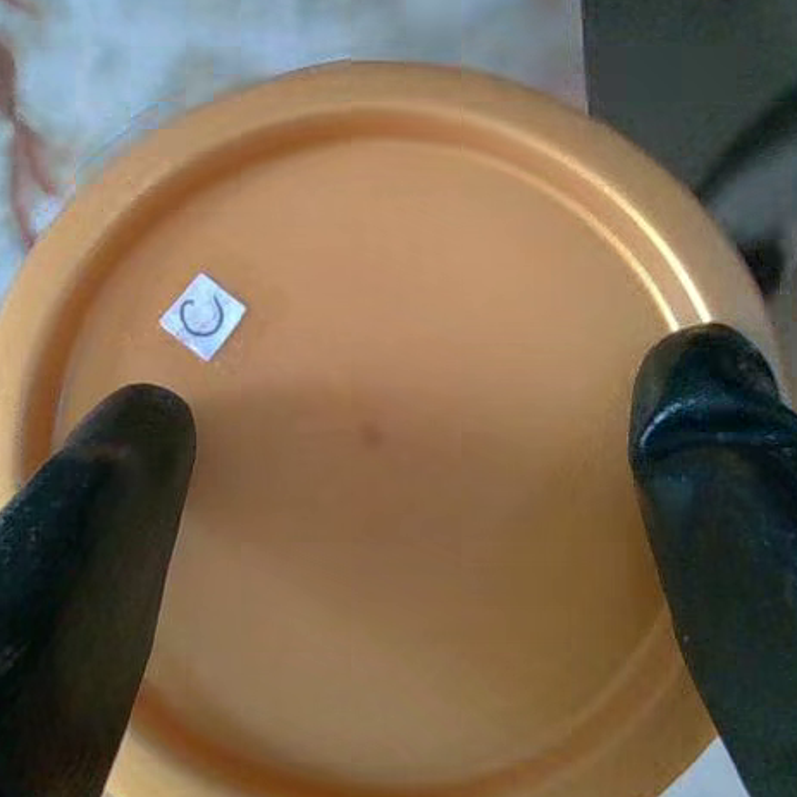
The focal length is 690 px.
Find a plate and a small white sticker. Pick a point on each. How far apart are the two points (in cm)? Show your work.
Plate: pixel (386, 250), depth: about 11.4 cm
Small white sticker: pixel (200, 317), depth: about 11.2 cm
Offset in the image plane: about 3.2 cm
Depth offset = 11.4 - 11.2 = 0.2 cm
Total distance = sqrt(offset in the image plane^2 + depth offset^2) = sqrt(3.2^2 + 0.2^2) = 3.2 cm
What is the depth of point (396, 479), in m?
0.106
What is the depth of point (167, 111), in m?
0.189
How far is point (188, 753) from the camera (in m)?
0.093
